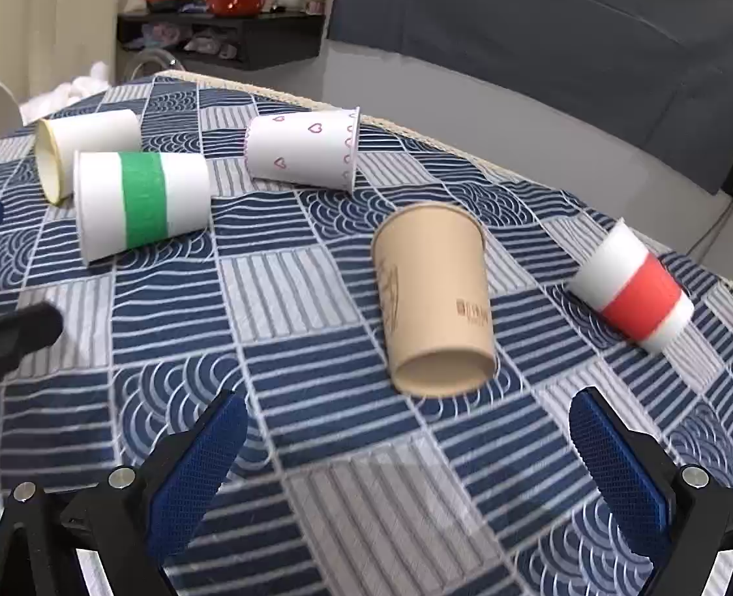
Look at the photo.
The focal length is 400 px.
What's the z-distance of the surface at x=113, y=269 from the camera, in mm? About 224 millimeters.
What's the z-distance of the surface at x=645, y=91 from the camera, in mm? About 668 millimeters.
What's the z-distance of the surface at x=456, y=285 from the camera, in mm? About 184 millimeters.
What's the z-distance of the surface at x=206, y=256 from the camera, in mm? About 248 millimeters.
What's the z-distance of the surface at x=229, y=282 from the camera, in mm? About 237 millimeters.
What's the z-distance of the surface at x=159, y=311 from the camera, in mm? About 209 millimeters.
